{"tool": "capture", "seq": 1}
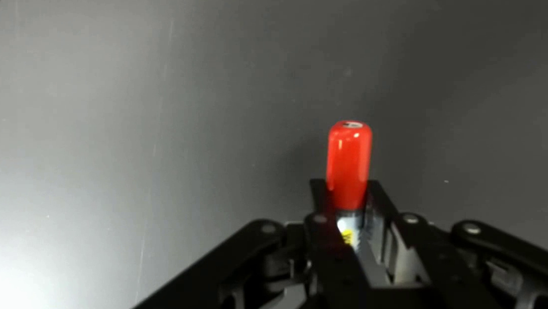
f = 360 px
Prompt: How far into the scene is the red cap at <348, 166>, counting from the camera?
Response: 15.7 cm.

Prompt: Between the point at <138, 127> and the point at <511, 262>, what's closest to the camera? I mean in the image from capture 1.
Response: The point at <511, 262>.

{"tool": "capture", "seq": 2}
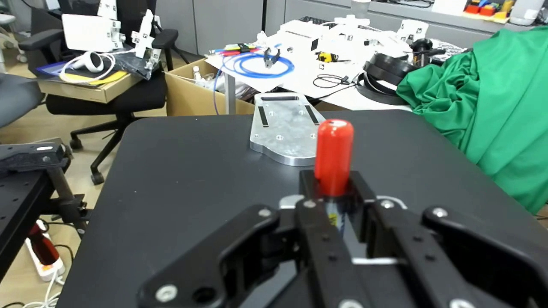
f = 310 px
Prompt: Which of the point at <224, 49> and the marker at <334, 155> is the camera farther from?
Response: The point at <224, 49>.

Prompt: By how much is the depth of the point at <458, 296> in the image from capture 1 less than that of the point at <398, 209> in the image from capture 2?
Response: 4.3 cm.

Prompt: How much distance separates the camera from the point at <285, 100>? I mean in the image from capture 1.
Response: 18.7 cm.

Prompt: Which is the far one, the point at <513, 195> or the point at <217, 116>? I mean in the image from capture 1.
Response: The point at <513, 195>.

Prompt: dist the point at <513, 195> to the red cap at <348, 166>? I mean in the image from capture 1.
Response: 13.6 cm.

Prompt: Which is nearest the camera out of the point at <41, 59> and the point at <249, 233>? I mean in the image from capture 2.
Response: The point at <249, 233>.

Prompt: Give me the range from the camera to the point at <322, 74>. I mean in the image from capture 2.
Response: 103.3 cm.

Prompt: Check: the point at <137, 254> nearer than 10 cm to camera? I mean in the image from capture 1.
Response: No.

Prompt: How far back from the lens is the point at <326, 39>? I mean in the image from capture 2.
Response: 125.8 cm.

